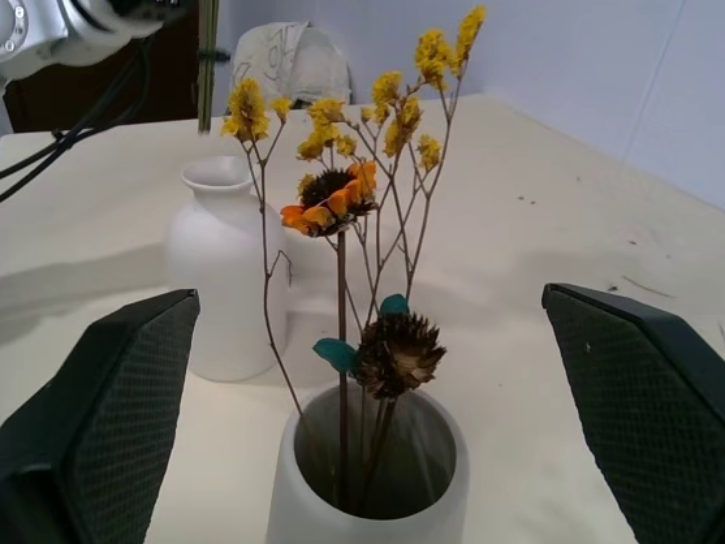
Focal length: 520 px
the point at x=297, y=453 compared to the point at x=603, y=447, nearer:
The point at x=603, y=447
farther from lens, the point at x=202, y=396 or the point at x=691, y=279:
The point at x=691, y=279
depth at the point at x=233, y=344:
32.5 cm
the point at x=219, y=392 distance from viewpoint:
34.1 cm
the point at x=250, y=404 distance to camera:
33.7 cm
